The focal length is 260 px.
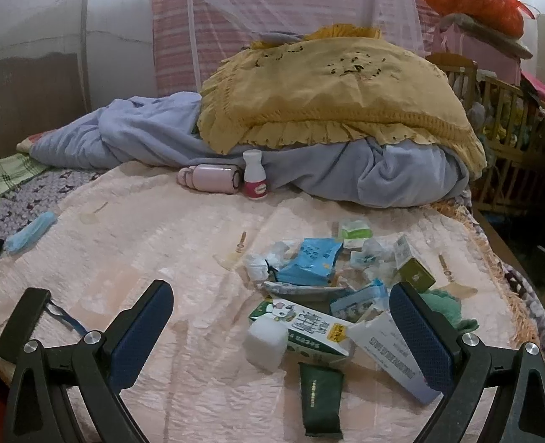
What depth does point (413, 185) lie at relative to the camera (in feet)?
1.38

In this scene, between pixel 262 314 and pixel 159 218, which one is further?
pixel 159 218

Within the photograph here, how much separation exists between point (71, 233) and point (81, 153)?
1.607ft

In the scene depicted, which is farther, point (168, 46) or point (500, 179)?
point (168, 46)

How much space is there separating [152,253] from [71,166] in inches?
30.21

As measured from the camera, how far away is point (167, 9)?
1.11m

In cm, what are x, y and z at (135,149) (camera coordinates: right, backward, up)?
(-41.5, -67.9, 21.2)

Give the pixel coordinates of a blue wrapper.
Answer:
(312,261)

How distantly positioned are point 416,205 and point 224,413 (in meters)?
0.49

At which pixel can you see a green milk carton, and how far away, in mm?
[306,326], 263 mm

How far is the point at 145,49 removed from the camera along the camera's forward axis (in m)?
1.33

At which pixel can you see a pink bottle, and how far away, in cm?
(210, 179), 58.7 cm

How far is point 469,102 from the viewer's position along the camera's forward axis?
2.413 feet

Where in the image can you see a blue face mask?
(29, 233)

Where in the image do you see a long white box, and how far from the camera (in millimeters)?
(394, 353), 209 millimeters

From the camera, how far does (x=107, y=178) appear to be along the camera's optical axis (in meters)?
0.66

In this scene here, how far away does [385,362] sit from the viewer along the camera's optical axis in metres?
0.21

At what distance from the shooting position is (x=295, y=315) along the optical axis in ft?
0.91

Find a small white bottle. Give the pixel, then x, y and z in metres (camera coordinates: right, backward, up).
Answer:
(255, 175), at (-0.038, -0.559, 0.101)

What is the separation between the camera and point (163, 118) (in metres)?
0.68

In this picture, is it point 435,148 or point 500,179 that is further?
point 500,179

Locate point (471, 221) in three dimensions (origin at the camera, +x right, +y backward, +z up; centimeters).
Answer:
(40.4, -41.4, -0.3)

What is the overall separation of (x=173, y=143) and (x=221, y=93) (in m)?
0.20
